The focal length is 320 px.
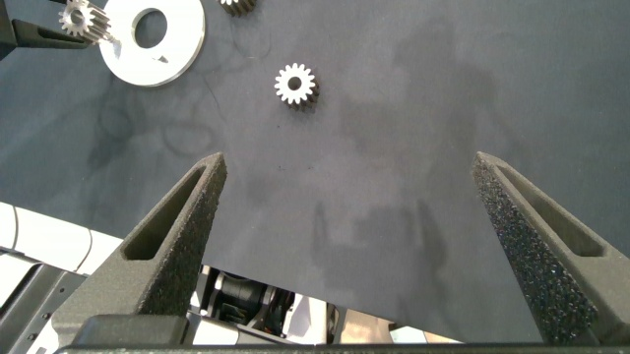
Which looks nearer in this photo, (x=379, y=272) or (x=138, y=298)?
(x=138, y=298)

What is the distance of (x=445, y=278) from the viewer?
0.305 m

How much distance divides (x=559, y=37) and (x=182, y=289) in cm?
37.9

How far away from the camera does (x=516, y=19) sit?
0.310 metres

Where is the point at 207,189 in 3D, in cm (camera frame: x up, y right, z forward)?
(-0.4, -3.7, 10.6)

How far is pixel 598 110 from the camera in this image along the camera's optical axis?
0.955 feet

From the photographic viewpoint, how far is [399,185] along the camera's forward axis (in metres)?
0.319

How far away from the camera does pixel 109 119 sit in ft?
1.271

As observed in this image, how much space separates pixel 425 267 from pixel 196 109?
11.84 inches

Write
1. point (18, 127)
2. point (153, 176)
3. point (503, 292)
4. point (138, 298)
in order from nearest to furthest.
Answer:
1. point (138, 298)
2. point (503, 292)
3. point (153, 176)
4. point (18, 127)

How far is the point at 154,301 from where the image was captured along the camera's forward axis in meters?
0.072

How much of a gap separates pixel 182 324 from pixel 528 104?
0.343m

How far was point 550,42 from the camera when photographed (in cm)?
30.3

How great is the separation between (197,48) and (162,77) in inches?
2.05

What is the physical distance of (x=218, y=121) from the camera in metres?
0.360

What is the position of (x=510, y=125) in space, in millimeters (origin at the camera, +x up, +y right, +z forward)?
(50, 182, 304)

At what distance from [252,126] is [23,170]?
313 mm

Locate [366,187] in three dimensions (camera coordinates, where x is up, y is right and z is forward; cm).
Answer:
(-1.0, 4.8, 32.5)

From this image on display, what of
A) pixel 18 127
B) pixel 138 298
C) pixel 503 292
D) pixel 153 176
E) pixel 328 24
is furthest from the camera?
pixel 18 127

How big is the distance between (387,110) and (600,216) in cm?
21.5

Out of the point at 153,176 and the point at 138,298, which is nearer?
the point at 138,298

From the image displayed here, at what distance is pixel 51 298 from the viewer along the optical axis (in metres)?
0.425
